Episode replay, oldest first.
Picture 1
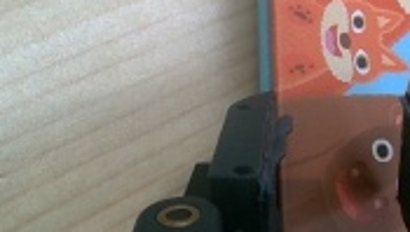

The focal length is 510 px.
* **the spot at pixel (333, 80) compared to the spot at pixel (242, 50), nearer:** spot at pixel (333, 80)
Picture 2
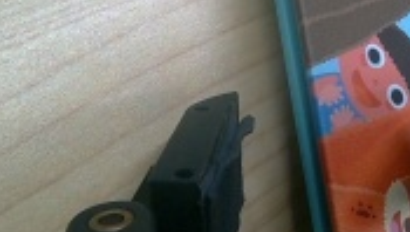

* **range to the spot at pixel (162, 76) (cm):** 10.8
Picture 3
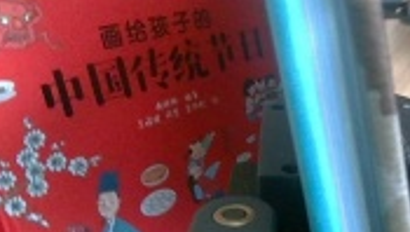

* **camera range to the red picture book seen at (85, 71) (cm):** 20.8
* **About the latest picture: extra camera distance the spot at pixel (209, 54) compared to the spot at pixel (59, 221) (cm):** 3.5
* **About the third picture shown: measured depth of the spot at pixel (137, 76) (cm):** 22.2
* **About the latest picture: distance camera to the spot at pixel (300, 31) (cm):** 6.1
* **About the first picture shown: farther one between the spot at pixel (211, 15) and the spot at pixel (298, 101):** spot at pixel (211, 15)
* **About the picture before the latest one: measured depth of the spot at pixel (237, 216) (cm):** 9.1
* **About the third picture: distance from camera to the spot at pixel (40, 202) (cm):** 20.5
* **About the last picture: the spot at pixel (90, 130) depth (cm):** 21.1
